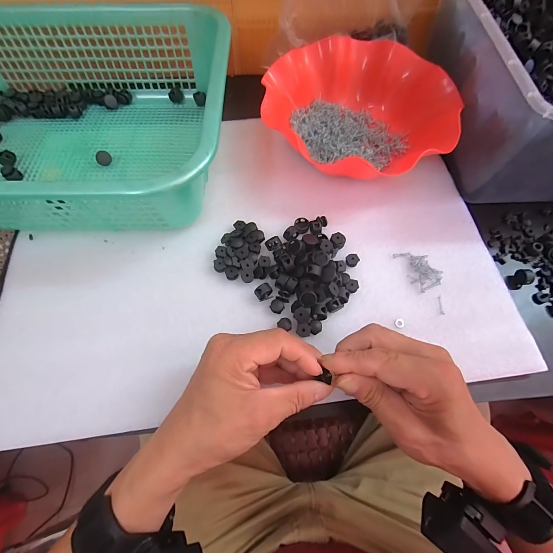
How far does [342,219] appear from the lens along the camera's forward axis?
34.6cm

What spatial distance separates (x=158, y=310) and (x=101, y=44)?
1.196 feet

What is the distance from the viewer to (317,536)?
0.32 metres

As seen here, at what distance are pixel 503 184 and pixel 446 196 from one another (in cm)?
5.9

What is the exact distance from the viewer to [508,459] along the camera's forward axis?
21.6 cm

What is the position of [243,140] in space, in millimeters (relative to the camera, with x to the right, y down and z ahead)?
(-45, -182, 399)

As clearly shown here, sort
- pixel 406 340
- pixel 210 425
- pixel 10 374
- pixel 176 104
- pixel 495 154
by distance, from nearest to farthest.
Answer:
1. pixel 210 425
2. pixel 406 340
3. pixel 10 374
4. pixel 495 154
5. pixel 176 104

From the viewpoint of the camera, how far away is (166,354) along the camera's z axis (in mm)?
286

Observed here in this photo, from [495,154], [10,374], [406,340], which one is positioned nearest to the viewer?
[406,340]

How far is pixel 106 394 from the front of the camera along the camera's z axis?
26.6 cm

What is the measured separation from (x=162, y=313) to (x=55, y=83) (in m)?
0.39

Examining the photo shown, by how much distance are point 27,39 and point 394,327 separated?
1.886 ft

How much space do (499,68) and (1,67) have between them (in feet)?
1.99

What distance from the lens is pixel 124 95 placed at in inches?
16.38

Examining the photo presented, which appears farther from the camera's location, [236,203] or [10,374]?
[236,203]

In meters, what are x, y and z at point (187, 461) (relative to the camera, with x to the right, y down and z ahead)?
(-0.059, 0.123, 0.197)

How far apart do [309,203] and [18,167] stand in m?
0.35

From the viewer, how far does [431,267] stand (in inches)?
12.56

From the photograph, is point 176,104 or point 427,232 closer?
point 427,232

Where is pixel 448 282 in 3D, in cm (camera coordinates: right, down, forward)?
(18.2, 0.6, 31.5)

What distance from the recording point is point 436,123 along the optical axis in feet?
1.20

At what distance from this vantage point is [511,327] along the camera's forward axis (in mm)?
297
